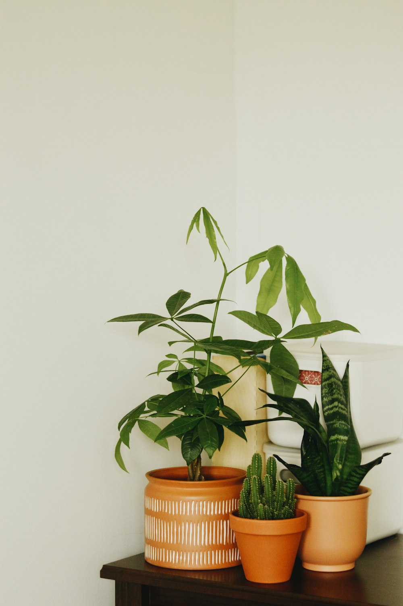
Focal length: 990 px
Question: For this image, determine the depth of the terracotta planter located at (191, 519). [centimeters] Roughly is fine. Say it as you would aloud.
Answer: one hundred fifty-four centimetres

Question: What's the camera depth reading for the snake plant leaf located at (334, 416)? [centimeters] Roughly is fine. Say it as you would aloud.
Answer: one hundred fifty-six centimetres

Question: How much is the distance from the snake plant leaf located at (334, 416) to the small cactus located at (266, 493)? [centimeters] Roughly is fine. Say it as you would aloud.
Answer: seventeen centimetres

